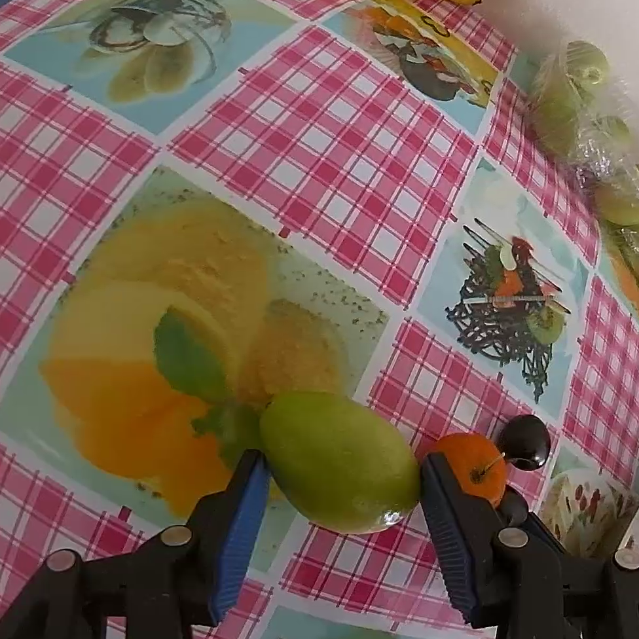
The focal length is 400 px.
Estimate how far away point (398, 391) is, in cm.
16.1
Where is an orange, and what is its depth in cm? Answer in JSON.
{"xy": [476, 461], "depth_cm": 14.2}
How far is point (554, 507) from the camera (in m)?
0.196
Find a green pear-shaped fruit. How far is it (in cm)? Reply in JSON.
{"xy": [345, 467], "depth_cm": 10.3}
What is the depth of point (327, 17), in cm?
17.5
